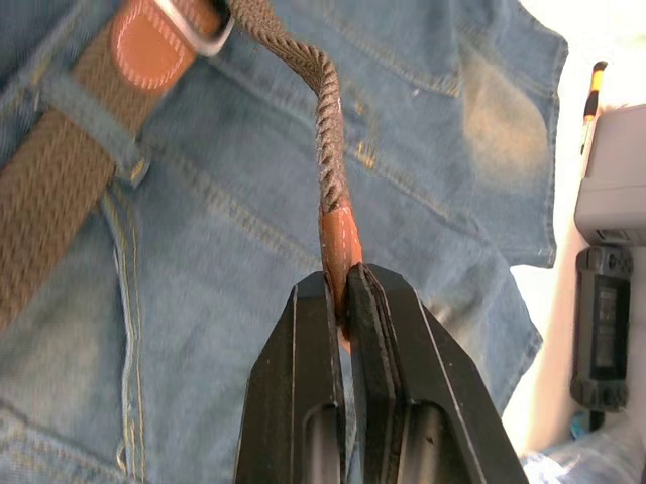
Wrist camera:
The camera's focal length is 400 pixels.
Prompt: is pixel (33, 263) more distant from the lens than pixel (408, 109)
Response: No.

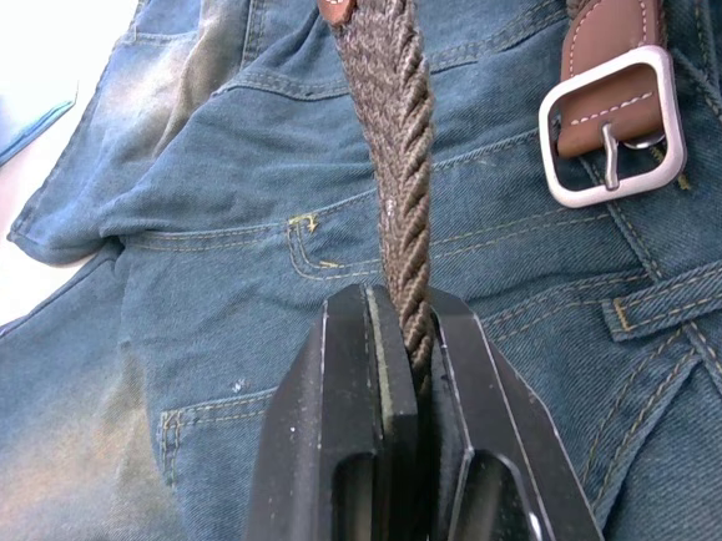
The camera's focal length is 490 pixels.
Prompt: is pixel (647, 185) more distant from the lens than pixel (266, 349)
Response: No.

